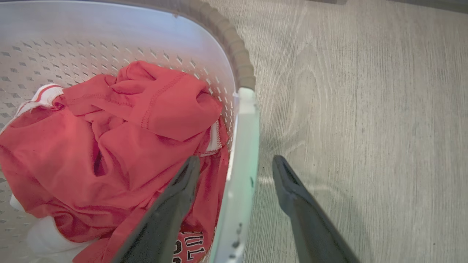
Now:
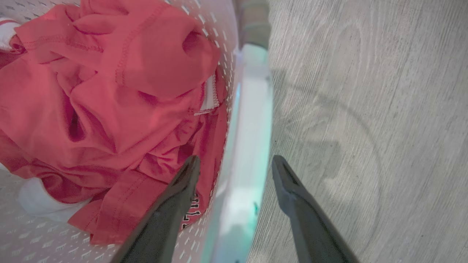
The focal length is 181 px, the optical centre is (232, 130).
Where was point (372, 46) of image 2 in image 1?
[326, 81]
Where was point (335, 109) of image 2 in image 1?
[309, 133]
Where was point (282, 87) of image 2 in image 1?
[261, 122]
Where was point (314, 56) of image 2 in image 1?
[282, 95]
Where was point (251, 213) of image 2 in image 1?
moved
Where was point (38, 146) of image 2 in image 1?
[61, 186]
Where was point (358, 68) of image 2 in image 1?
[319, 99]
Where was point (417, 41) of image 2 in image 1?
[361, 71]
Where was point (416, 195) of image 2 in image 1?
[411, 201]
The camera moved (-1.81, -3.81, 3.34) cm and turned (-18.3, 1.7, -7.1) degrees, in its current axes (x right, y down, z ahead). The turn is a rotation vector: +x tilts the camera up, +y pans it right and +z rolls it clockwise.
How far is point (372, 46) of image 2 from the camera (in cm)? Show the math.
Match in image 1: (326, 81)
Lens distortion: too large to triangulate
Depth ≈ 20.3 cm
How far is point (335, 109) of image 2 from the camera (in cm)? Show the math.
Match in image 1: (309, 133)
Lens distortion: small
Without the rotation = (309, 133) rotated by (18.3, -1.7, 7.1) degrees = (308, 84)
Parallax in x = 308 - 335 = -27 px
Pixels from centre = 308 - 232 = 76 px
Depth = (focal length · move right - pixels from centre · move ahead) / parallax = (181 · (-1.81) - 76 · 3.34) / (-27) = (-327.61 - 253.84) / (-27) = -581.45 / (-27) = 21.5 cm
